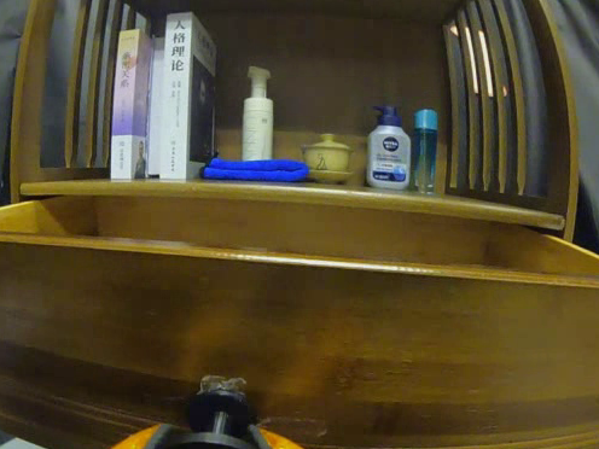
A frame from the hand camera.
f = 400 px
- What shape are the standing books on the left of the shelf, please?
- Rectangular
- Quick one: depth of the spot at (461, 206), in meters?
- 0.330 meters
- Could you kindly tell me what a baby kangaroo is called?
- A joey
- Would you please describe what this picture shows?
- A wooden cabinet has an open drawer in front, with books, a folded blue cloth, a lidded cup and several bottles on the shelf above it.
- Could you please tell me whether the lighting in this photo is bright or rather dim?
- Rather dim
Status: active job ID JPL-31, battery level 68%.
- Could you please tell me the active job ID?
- JPL-31
